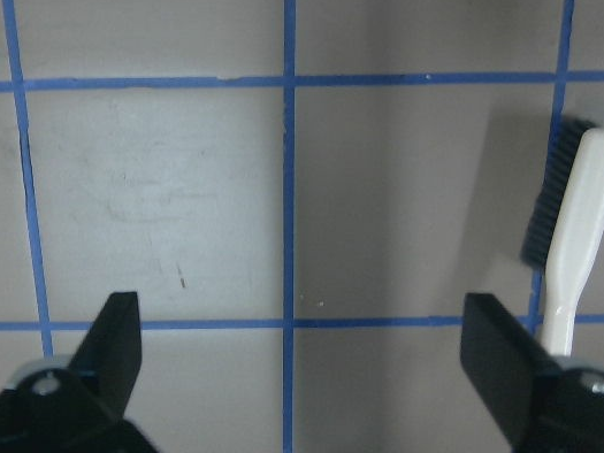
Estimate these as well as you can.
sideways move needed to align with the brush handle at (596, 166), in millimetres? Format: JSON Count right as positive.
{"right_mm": 250}
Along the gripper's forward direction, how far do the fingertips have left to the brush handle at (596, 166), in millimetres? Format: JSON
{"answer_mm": 282}
